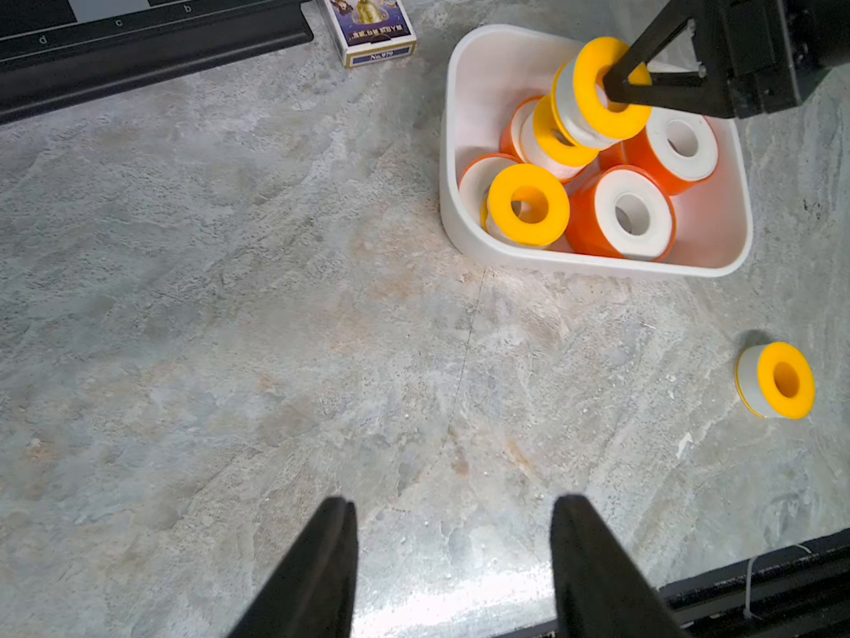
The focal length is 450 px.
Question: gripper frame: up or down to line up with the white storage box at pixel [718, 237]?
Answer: down

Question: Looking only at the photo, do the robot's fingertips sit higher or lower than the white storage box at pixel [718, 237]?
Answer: lower

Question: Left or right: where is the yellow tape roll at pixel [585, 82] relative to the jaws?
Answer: right

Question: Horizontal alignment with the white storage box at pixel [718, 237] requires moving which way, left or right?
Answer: right

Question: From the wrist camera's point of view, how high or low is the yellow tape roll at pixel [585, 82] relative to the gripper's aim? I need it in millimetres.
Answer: up 52 mm

